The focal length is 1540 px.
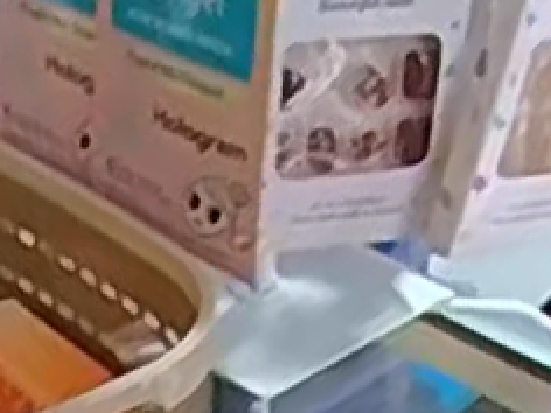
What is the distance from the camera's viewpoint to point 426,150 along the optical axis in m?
0.49

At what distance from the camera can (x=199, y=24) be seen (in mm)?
450

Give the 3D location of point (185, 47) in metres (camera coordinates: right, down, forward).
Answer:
(-0.027, -0.047, 0.458)

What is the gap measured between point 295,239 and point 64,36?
0.335ft

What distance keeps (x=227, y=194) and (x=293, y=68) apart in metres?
0.04

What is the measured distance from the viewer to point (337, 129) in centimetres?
48.2

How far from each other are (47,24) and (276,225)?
0.10 m

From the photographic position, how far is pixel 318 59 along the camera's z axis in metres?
0.47

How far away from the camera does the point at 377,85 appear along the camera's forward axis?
47.5 cm

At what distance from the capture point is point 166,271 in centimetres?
45.5

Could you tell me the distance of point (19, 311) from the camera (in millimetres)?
512

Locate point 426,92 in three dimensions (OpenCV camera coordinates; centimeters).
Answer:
(4.7, -3.6, 47.7)

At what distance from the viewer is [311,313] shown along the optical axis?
1.841ft

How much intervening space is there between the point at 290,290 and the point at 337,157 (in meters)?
0.09

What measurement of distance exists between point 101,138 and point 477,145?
0.397 feet

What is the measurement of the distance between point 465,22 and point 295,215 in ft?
0.26

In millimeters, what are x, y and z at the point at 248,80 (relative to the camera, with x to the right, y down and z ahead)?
(-8, -36, 441)

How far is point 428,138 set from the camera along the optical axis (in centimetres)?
48.6
